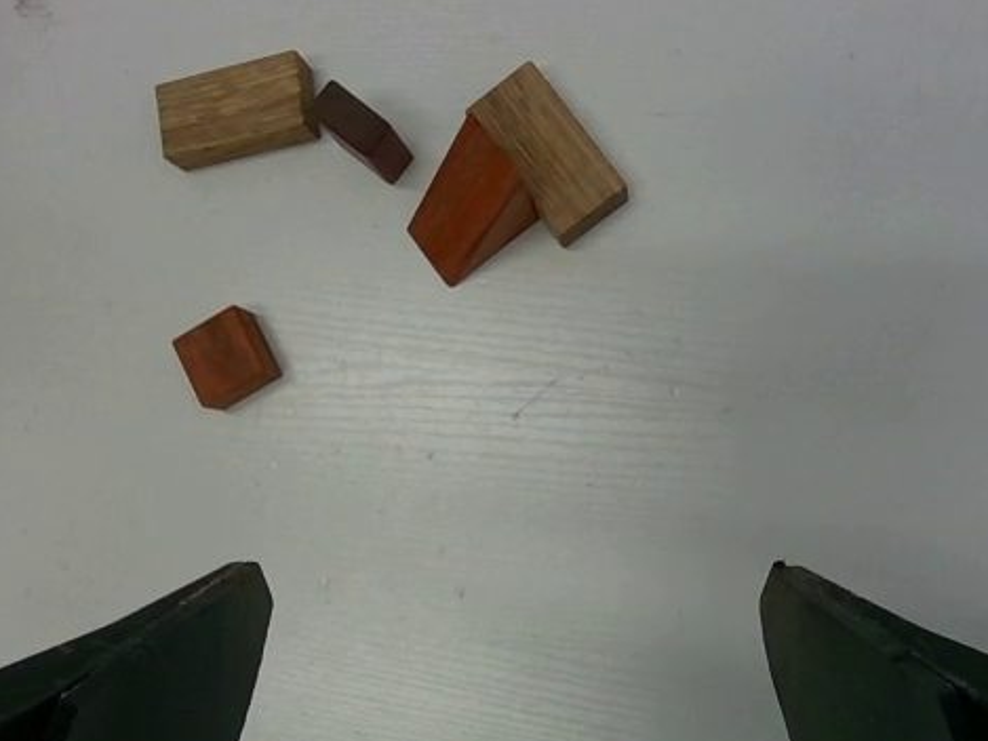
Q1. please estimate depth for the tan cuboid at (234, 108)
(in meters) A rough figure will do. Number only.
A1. 0.31

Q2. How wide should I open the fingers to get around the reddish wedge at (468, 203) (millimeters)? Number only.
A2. 34

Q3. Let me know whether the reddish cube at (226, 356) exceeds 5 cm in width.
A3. no

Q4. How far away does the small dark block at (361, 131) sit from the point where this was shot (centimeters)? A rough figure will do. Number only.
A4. 28

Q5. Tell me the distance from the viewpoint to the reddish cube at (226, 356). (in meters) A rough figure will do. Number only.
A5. 0.31

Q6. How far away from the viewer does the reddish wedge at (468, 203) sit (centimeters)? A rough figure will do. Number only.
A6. 28

